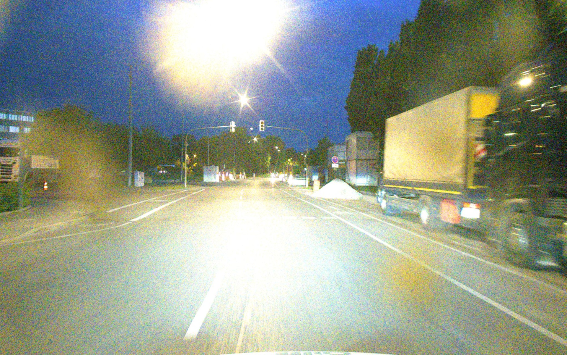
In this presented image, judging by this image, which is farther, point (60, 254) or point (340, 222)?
point (340, 222)

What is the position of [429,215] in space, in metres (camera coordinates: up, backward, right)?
(-1.18, -14.39, 4.26)

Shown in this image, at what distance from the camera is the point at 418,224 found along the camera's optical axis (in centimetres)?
1564

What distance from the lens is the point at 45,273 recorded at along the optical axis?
7.54 metres

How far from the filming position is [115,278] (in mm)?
7107

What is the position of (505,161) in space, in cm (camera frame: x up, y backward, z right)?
(23, -925, 422)

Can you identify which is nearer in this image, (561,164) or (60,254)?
(561,164)

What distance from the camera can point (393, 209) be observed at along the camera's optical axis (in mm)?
18509

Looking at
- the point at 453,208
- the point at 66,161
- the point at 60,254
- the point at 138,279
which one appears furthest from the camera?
the point at 66,161

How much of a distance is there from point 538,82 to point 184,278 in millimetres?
6848

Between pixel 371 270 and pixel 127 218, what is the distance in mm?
11996

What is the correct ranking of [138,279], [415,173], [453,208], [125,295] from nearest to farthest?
[125,295] → [138,279] → [453,208] → [415,173]

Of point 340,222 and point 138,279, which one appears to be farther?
point 340,222

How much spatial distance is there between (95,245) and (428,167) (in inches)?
365

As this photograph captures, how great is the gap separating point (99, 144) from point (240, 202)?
20.0 metres

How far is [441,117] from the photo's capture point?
13211 mm

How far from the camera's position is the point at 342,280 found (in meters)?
6.95

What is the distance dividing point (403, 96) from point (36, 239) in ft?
105

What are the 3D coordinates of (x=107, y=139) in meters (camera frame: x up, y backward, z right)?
(3.31, -47.59, -18.07)

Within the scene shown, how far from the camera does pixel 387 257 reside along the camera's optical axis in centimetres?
896

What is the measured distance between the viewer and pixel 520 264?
8.69 meters

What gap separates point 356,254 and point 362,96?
5109cm

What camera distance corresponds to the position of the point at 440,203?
13.7 m
